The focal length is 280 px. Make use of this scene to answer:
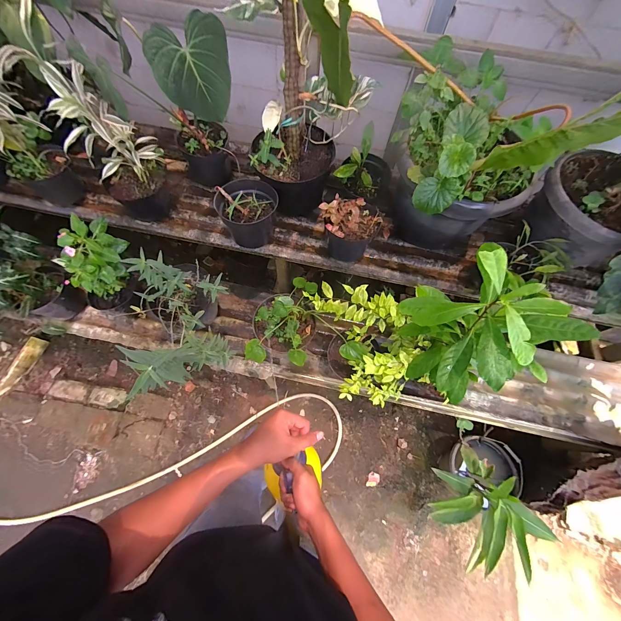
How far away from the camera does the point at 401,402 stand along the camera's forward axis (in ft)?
3.586

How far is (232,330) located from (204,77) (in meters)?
0.809

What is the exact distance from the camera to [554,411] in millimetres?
1064

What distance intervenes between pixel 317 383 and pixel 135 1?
147.3cm

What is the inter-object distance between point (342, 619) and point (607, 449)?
1.171 meters

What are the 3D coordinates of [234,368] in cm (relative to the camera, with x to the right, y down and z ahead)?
(-29.3, 22.6, 107.7)

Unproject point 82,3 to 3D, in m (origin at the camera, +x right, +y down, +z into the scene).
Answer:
(-0.824, -1.110, 1.003)

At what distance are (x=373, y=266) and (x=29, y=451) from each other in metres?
1.758

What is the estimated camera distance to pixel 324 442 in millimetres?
1408

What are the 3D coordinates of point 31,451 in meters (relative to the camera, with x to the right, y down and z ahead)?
(-1.299, 0.654, 1.292)

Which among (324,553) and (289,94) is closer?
(324,553)

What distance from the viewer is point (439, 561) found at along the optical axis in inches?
49.27

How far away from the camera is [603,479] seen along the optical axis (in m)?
0.983

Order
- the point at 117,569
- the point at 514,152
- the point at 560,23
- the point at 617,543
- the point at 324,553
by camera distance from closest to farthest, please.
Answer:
the point at 117,569
the point at 324,553
the point at 514,152
the point at 560,23
the point at 617,543

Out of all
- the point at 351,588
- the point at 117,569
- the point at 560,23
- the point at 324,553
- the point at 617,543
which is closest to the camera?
the point at 117,569

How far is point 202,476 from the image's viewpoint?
43.8cm

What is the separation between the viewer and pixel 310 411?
146.0 centimetres

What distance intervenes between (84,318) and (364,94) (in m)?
1.272

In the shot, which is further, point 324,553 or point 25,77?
point 25,77

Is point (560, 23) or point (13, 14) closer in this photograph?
point (13, 14)

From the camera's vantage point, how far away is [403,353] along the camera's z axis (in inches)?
31.10

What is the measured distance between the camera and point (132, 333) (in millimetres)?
1121

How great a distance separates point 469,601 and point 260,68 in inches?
107.17
